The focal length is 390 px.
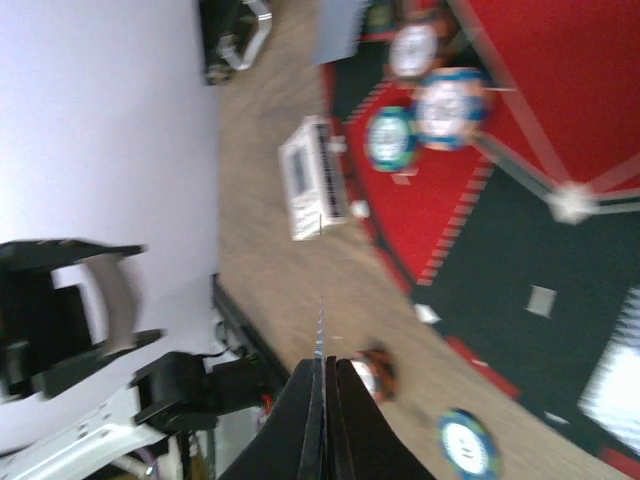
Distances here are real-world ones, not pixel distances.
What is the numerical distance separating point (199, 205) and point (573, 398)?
0.66m

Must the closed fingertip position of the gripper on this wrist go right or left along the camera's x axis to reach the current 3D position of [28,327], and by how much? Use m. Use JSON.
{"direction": "left", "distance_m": 0.195}

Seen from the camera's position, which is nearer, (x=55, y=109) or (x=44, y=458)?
(x=44, y=458)

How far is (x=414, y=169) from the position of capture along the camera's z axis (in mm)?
239

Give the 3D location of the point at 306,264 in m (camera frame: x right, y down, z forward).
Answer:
(-0.011, 0.024, 0.389)

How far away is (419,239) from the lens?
0.24m

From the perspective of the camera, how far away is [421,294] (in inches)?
9.55

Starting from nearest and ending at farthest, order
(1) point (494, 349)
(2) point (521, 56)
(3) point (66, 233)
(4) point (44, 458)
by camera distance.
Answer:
(2) point (521, 56) → (1) point (494, 349) → (4) point (44, 458) → (3) point (66, 233)

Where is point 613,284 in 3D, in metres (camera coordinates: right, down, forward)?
(0.113, 0.017, 0.148)

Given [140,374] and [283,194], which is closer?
[283,194]

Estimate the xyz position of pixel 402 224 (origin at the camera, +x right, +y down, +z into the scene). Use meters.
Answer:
(0.055, -0.010, 0.254)

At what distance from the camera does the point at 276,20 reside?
410mm

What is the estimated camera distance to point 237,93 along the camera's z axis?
0.54 metres

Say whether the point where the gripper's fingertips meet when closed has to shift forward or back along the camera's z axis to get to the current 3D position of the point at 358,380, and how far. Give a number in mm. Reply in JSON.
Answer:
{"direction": "back", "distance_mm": 18}

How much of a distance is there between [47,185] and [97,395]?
40.3 centimetres

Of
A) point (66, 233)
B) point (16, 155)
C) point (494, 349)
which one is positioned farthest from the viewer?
point (66, 233)

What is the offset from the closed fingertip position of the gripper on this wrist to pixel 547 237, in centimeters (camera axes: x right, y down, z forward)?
(9.9, -3.5, 7.4)

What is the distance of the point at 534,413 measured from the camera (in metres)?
0.18

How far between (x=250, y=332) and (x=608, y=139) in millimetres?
504

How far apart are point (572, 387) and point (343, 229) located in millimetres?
195

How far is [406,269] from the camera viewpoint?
253 millimetres

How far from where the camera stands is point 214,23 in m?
0.52

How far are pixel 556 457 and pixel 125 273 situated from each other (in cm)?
24.9

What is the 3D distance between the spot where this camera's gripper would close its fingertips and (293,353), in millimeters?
357

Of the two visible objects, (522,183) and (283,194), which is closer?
(522,183)

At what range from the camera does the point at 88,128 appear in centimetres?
61.1

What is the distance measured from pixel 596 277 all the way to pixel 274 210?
1.131ft
